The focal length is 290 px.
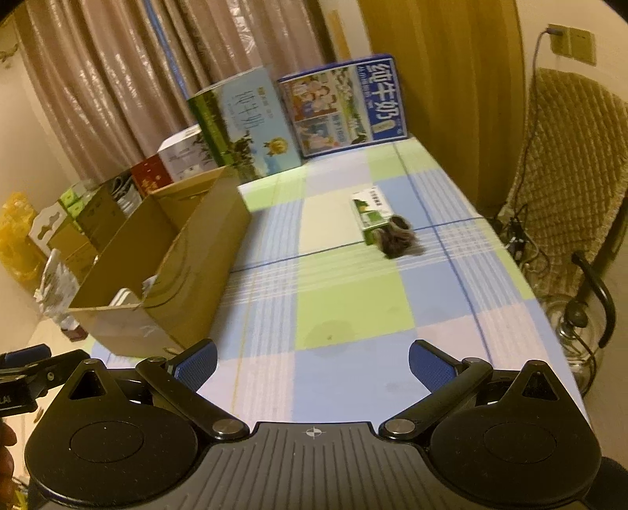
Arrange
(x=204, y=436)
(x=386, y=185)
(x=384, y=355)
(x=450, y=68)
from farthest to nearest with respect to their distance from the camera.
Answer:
(x=450, y=68), (x=386, y=185), (x=384, y=355), (x=204, y=436)

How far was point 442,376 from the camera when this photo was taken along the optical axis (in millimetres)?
93

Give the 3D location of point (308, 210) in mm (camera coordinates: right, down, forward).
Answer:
(-11, -120, 565)

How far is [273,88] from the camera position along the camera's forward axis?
0.566 metres

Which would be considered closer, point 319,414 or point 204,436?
point 204,436

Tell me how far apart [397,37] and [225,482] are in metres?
0.865

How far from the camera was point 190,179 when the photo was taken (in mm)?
538

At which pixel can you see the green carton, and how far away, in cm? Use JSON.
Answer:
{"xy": [371, 215], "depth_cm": 44.8}

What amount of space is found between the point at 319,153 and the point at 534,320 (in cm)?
63.1

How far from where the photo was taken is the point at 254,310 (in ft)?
1.391

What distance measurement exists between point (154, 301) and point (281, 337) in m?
0.168

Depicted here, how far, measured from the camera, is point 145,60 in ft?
3.567

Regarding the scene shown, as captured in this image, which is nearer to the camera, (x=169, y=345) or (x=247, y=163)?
(x=169, y=345)

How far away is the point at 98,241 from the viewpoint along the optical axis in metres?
1.110

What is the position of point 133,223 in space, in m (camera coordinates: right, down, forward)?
(-0.372, -0.098, 0.517)

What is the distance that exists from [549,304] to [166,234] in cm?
82.3

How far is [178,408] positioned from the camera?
6.1cm

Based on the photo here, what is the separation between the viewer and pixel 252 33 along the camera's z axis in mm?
1088
